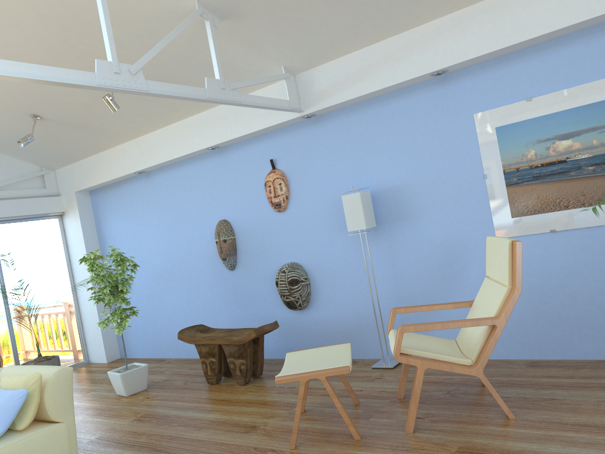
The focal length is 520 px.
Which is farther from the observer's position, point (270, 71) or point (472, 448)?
point (270, 71)

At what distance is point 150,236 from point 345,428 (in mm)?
3777

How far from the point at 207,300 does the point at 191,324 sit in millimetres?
423

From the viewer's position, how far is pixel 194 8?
12.3ft

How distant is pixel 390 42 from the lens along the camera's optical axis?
3.98 metres

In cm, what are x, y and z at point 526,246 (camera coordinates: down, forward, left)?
(14, 377, -161)

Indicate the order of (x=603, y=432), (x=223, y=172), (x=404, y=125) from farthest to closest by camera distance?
(x=223, y=172) → (x=404, y=125) → (x=603, y=432)

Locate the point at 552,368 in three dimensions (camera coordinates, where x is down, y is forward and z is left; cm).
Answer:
(97, 358, -171)

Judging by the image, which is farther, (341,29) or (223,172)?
(223,172)

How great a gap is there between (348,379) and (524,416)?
1.52m

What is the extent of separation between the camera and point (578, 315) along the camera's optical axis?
3626 millimetres

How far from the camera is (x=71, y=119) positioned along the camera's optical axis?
5435mm

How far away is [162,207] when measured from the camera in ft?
19.7

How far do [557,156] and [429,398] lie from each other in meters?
1.85

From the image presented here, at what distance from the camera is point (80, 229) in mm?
6637

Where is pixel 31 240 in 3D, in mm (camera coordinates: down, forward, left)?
(165, 6512, 3374)

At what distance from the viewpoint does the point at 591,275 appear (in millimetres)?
3553

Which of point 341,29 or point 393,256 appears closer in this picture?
point 341,29

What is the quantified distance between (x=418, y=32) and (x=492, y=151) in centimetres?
103

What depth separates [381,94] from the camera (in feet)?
14.0

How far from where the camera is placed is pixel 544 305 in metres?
3.75

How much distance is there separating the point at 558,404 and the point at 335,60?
9.65 feet

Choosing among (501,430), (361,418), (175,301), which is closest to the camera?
(501,430)
